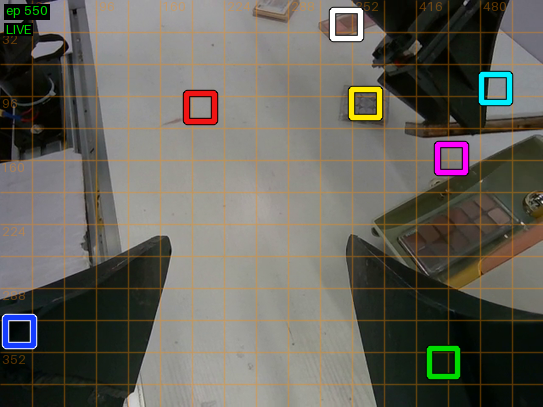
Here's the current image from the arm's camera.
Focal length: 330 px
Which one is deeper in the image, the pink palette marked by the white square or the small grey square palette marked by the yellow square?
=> The pink palette
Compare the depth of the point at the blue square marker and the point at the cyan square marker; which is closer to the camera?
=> The point at the blue square marker
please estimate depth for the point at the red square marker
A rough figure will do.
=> 513 millimeters
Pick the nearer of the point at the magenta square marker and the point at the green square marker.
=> The point at the green square marker
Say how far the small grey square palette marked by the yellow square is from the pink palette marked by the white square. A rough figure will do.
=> 207 millimeters
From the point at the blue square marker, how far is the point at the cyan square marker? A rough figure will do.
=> 636 millimeters
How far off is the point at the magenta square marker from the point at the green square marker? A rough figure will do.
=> 445 millimeters
